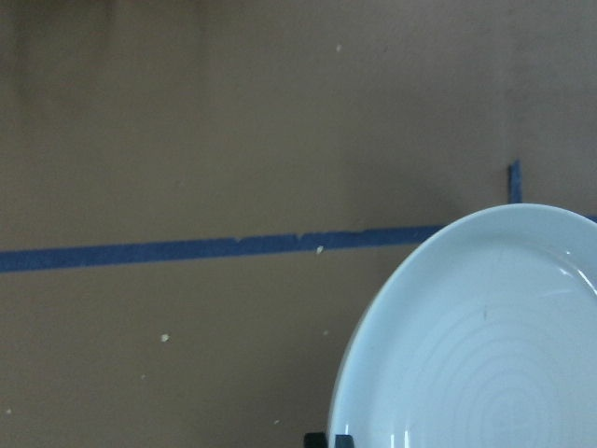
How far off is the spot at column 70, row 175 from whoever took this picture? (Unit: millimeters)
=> 210 mm.
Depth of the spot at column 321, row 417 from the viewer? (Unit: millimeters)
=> 230 mm.
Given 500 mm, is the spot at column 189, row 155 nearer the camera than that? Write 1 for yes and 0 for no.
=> 1
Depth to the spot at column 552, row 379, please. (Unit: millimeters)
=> 198 mm.
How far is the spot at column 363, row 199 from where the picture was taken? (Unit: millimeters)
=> 240 mm.
